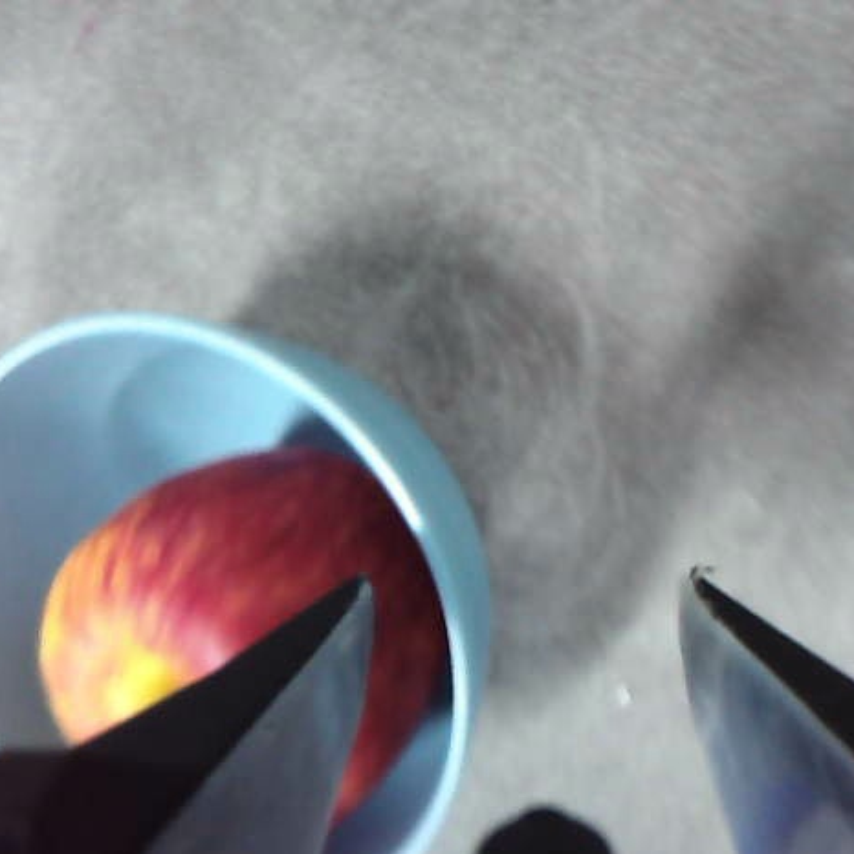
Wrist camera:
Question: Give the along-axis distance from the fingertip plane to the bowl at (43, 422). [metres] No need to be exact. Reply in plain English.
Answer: 0.05 metres more.

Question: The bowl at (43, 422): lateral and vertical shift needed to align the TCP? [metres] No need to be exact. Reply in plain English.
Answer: Translate 0.11 metres left and 0.01 metres up.

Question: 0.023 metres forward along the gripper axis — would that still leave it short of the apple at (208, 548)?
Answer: no

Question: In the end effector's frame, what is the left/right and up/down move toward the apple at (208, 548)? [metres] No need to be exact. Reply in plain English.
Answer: Shift it 0.06 metres left and 0.00 metres up.

